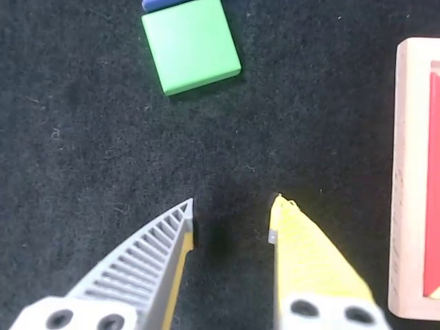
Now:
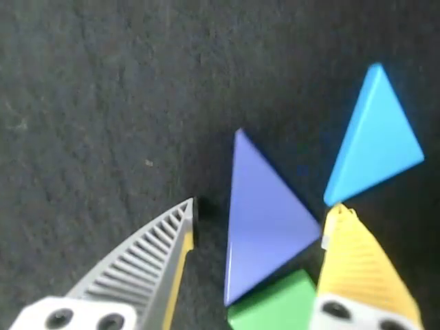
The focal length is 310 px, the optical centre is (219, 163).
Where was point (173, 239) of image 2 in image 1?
on the gripper
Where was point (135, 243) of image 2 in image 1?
on the gripper
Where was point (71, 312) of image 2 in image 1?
on the gripper
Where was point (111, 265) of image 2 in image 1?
on the gripper
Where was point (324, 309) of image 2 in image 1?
on the gripper
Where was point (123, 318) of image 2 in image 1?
on the gripper
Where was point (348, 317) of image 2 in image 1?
on the gripper
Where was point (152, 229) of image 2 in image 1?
on the gripper
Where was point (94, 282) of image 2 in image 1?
on the gripper
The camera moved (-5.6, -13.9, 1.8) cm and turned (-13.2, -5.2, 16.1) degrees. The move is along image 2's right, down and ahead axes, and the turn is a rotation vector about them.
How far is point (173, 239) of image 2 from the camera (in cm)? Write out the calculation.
Match in image 1: it moves with the camera, so can't triangulate
Depth ≈ 10.5 cm
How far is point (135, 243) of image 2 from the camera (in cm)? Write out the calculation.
Match in image 1: it moves with the camera, so can't triangulate
Depth ≈ 10.1 cm
